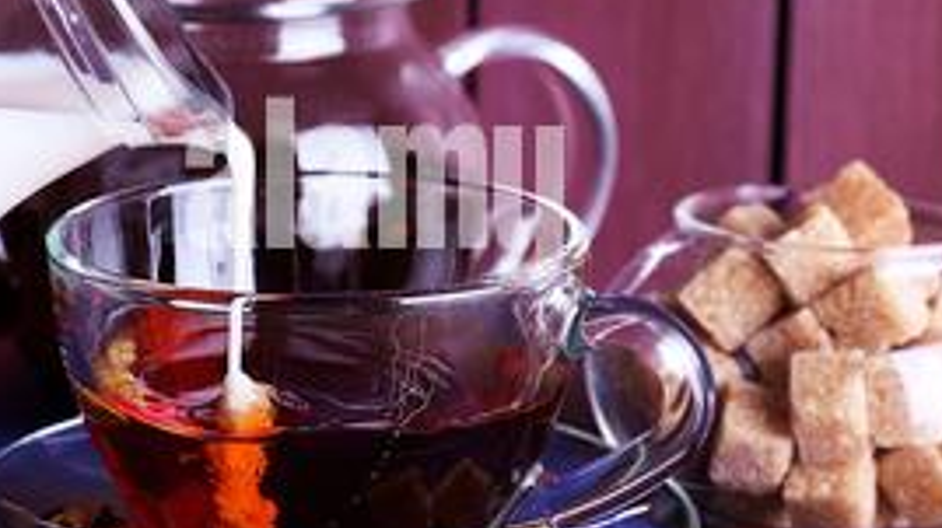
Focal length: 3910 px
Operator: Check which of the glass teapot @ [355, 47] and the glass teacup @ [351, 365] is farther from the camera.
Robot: The glass teapot.
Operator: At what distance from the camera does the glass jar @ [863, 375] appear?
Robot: 77.7 centimeters.
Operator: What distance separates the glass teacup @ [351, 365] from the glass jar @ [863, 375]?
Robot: 11.7 centimeters.
